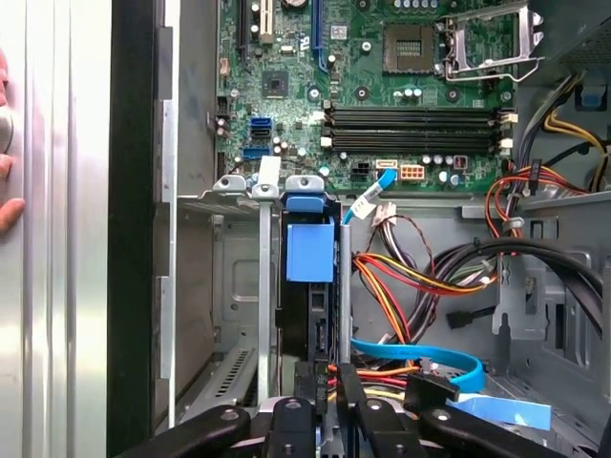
If you measured straight from pixel (510, 320) to the disk at (309, 253) with a ruler, what would you get? Roughly is fine.
Answer:
18 cm
Looking at this photo, what's the depth of pixel (67, 102)? Roughly is fine.
Answer:
33 cm
Depth to the disk at (309, 253), please. Roughly is fine.
Answer:
17 cm
If you measured straight from pixel (530, 323) to pixel (397, 301) with a ruler, what would you get? Roughly is fine.
Answer:
10 cm
If you measured from the camera, would pixel (397, 301) or pixel (530, 323) be closer?
Answer:
Pixel (530, 323)
Which is more close to camera, pixel (526, 291) or pixel (73, 362)?
Answer:
Pixel (526, 291)
From this vantage point, how far off is pixel (251, 118)? Roughly is fine.
Answer:
31 cm
What depth would a depth sensor at the camera report for pixel (510, 320)? Roughly is fine.
Answer:
27 cm
